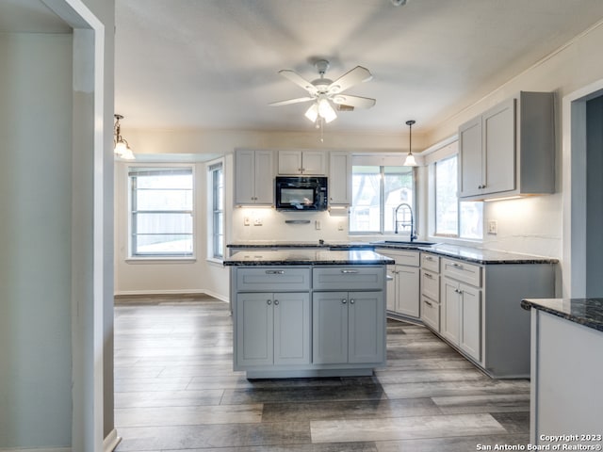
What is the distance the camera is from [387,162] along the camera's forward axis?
4.63 m

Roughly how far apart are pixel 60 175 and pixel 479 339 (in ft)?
9.85

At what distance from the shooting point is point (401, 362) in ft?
8.50

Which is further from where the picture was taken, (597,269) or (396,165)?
(396,165)

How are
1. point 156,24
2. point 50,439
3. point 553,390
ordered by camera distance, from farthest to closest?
1. point 156,24
2. point 50,439
3. point 553,390

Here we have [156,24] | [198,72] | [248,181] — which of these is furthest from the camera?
[248,181]

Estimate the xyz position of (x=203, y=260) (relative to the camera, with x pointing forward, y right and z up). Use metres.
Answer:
(5.06, -1.63, -0.57)

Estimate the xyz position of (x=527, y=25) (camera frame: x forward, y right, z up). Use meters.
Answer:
(2.04, 1.52, 1.35)

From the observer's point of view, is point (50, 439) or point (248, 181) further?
point (248, 181)

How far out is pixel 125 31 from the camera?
210cm

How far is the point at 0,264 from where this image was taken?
1.51 metres

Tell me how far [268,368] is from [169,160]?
13.0 ft

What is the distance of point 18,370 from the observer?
1532mm

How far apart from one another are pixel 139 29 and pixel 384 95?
2298mm

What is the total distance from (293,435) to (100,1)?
8.10 feet

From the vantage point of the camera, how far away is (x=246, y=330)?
2.20 metres

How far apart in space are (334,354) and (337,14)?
90.9 inches

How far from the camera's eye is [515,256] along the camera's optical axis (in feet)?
8.36

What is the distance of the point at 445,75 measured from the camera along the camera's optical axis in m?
2.78

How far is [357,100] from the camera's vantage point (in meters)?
2.55

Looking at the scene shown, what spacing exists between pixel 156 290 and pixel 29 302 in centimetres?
373

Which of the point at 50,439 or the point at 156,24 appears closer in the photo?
the point at 50,439

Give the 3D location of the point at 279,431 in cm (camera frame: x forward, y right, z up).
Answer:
(172, -13, -117)
